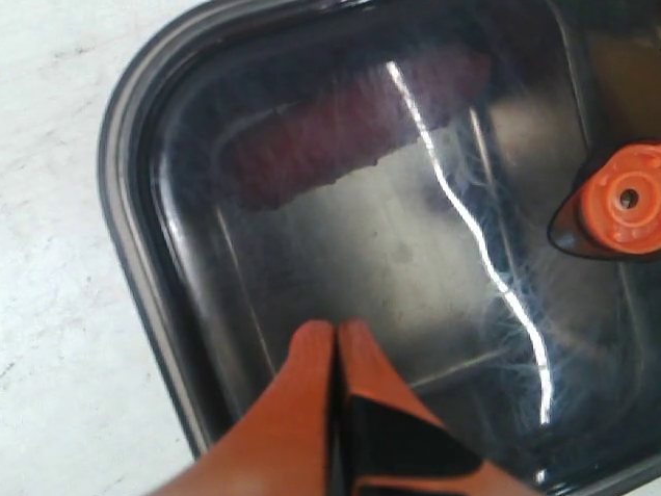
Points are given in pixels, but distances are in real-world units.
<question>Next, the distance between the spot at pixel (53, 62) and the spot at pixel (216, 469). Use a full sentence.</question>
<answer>The direct distance between the spot at pixel (53, 62) and the spot at pixel (216, 469) works out to 5.8 inches.</answer>
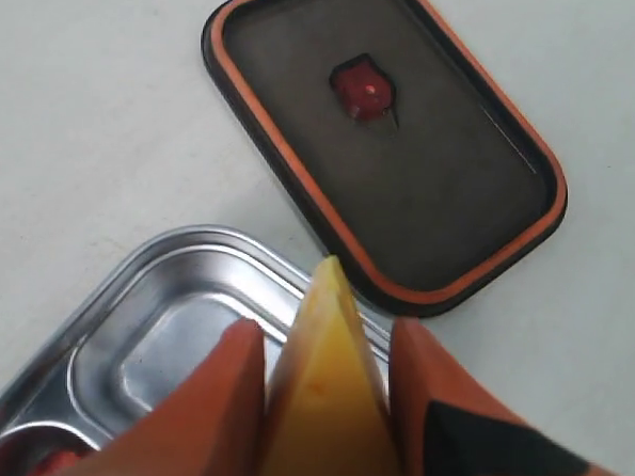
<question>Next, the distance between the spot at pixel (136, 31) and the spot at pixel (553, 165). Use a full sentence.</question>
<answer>The direct distance between the spot at pixel (136, 31) and the spot at pixel (553, 165) works out to 10.3 inches.</answer>
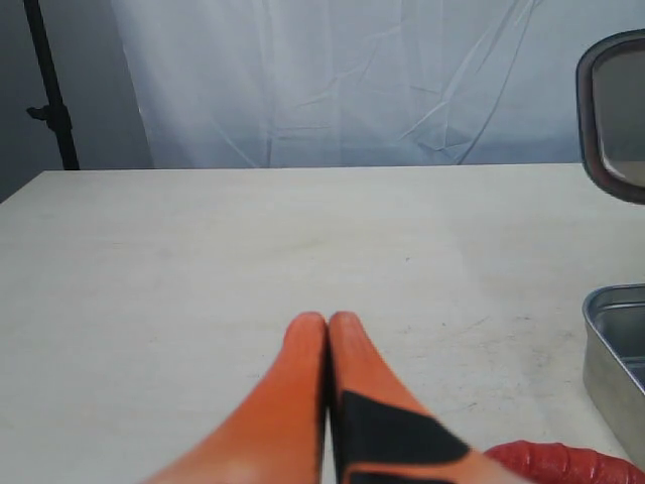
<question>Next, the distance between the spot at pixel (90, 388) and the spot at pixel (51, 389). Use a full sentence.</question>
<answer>The direct distance between the spot at pixel (90, 388) and the spot at pixel (51, 389) works out to 1.1 inches.</answer>
